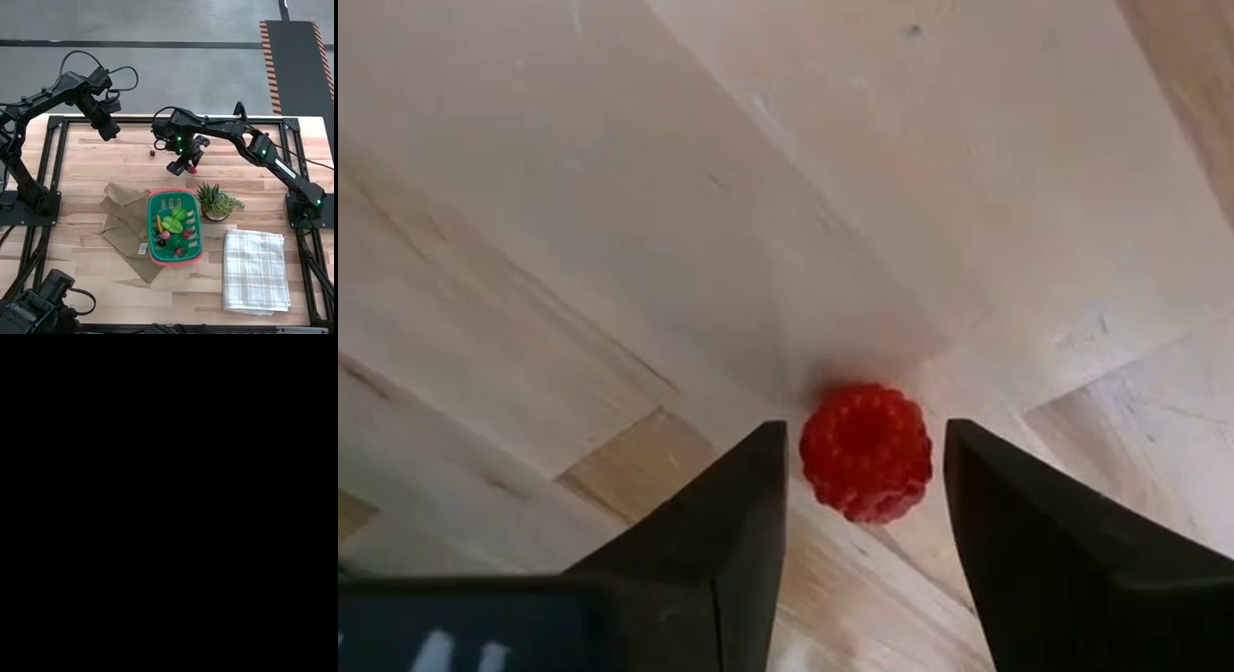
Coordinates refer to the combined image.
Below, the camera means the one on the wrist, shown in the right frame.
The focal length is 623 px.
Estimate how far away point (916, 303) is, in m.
0.102
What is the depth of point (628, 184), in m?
0.091
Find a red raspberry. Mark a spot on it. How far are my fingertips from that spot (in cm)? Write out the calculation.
Where the fingertips would meet: at (875, 445), depth ≈ 10.9 cm
Red raspberry: at (866, 449), depth ≈ 10.7 cm
Ahead = object depth − fingertip depth = 10.7 − 10.9 = -0.2 cm
Right of the fingertips ≈ -0.2 cm
Down from the fingertips ≈ 0.1 cm
Distance = √(ahead² + right² + down²) = √((-0.2)² + (-0.2)² + 0.1²) = 0.3 cm
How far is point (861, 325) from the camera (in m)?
0.105
